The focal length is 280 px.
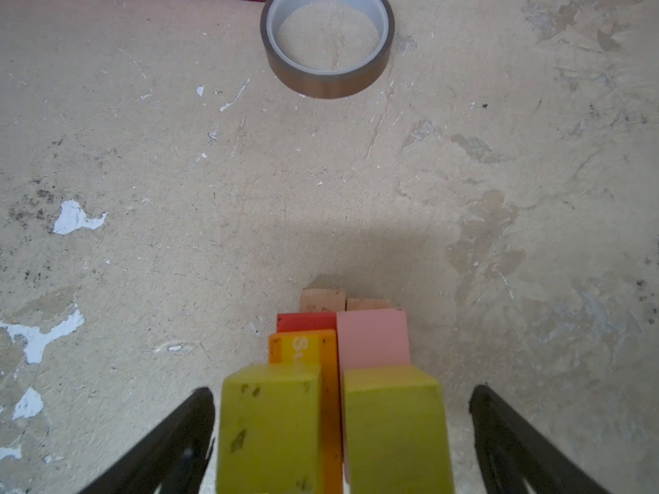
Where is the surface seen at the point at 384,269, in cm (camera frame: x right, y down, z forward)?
(3.3, 1.3, 16.6)

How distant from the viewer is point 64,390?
0.156 meters

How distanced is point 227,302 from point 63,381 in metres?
0.093

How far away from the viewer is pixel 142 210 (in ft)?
0.585

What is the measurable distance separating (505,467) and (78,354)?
0.673ft

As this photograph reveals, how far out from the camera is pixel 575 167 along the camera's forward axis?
179 mm

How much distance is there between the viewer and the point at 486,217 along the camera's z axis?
0.566 feet

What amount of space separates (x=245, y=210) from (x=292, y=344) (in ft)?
0.303

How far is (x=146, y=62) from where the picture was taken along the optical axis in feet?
0.668

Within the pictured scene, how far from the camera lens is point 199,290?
0.166 m

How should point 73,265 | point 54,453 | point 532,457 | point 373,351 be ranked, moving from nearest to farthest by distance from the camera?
point 532,457 < point 373,351 < point 54,453 < point 73,265

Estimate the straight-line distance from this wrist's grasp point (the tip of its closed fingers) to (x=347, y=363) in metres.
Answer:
0.020

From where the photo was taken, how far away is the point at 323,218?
0.573 ft

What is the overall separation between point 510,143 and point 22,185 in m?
0.318

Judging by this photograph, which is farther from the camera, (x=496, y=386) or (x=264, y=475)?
(x=496, y=386)

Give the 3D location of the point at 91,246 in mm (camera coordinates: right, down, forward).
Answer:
(-143, 0, 174)

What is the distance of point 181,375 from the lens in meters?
0.156

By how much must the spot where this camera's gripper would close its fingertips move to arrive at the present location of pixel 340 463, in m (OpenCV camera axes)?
(0.001, 0.027, 0.011)

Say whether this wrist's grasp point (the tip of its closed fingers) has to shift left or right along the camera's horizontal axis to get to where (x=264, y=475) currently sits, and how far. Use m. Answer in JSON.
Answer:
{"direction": "left", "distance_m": 0.021}

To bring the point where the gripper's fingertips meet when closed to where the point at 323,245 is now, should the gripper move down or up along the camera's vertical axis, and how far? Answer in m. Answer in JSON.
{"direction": "up", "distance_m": 0.050}

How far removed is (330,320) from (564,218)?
0.163 m

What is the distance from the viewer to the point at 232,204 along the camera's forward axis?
0.178 m

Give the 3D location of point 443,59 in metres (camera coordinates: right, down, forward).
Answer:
(0.084, -0.129, 0.201)

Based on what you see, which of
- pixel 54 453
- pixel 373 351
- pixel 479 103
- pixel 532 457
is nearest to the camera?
pixel 532 457

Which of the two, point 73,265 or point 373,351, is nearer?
point 373,351

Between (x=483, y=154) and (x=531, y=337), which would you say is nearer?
(x=531, y=337)

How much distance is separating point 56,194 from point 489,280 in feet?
0.895
